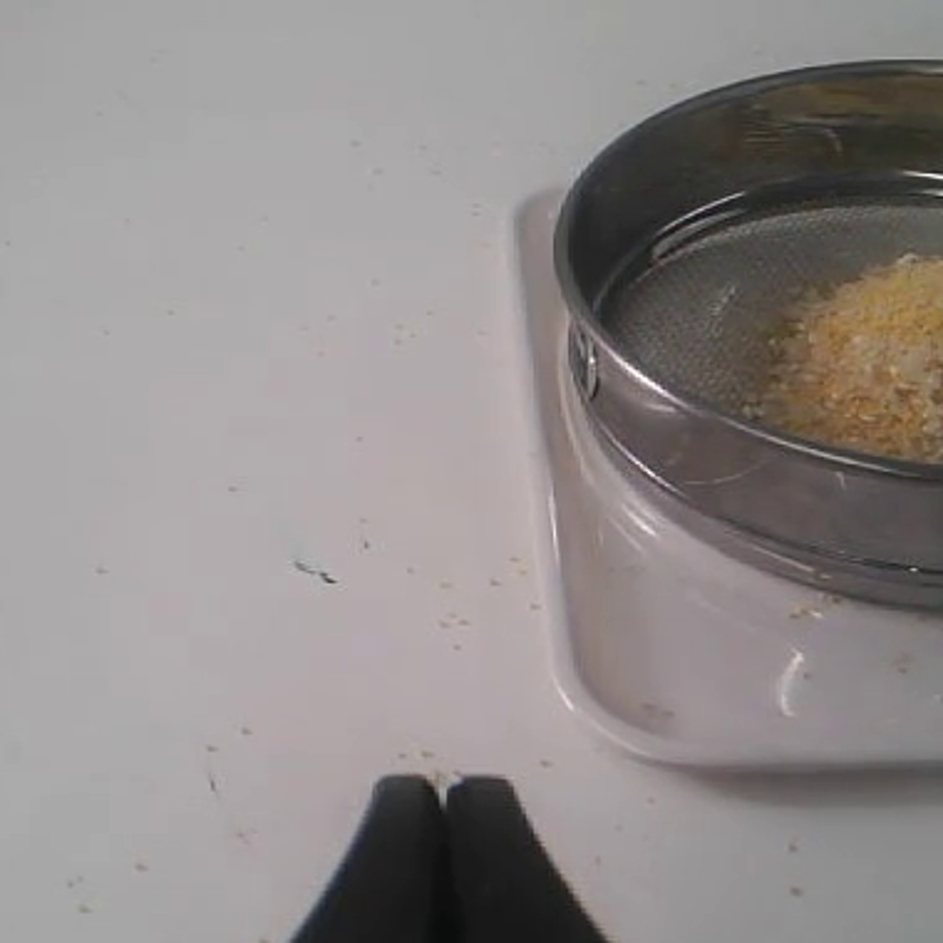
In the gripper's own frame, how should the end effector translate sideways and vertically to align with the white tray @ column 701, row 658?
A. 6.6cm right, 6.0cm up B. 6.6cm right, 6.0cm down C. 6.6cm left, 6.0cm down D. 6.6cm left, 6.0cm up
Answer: B
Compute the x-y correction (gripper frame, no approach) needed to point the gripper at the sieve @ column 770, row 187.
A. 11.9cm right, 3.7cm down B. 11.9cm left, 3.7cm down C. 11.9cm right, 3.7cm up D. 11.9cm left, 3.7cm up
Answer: C
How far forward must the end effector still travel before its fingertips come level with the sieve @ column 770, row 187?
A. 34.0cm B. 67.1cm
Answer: A
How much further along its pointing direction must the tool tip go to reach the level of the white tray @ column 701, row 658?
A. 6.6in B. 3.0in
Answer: A
